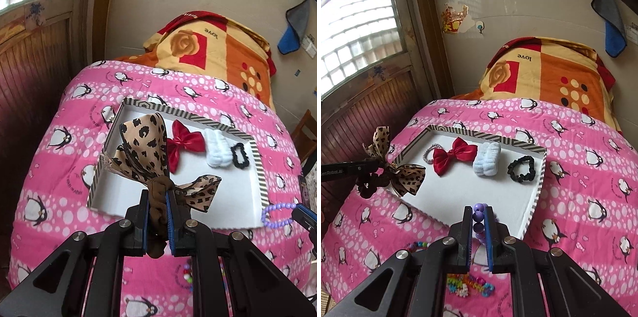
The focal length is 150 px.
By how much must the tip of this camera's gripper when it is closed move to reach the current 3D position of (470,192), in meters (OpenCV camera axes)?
(-0.015, 0.018, 0.165)

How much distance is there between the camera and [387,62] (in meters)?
0.43

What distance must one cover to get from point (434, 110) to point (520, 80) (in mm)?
328

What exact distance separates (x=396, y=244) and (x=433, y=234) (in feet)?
0.28

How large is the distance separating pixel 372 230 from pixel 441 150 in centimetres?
24.9

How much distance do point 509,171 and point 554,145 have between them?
0.15 m

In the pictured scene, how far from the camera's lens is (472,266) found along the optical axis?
7.57 inches

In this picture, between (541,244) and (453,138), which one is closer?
(541,244)

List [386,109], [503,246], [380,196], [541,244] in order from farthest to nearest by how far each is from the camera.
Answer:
[386,109], [380,196], [541,244], [503,246]

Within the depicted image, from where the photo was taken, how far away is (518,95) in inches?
18.14

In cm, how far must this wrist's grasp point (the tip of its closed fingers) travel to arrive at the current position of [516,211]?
15.2

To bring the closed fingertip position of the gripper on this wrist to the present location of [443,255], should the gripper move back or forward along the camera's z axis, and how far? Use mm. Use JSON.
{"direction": "back", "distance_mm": 66}

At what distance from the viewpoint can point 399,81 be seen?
53.3 cm

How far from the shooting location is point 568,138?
0.34 m

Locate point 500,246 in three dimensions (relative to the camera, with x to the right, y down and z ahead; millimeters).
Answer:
(11, 46, 69)

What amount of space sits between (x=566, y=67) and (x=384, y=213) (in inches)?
28.79

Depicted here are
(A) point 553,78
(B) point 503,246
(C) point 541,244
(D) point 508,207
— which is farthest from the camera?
(A) point 553,78

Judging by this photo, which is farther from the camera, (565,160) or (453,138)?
(453,138)

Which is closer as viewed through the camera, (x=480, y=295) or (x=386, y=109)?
(x=480, y=295)

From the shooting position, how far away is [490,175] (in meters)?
0.31

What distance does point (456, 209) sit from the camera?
0.874 feet

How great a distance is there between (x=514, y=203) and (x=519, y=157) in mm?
116

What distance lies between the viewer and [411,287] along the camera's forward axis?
0.04 meters

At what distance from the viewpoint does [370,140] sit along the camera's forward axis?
490 mm

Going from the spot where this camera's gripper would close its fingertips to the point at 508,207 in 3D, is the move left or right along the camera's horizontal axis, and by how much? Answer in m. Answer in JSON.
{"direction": "right", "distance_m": 0.056}

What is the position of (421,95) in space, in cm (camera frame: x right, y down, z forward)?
(-29.1, -33.0, 68.7)

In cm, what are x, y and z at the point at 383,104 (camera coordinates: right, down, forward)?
(-39.2, -23.6, 50.1)
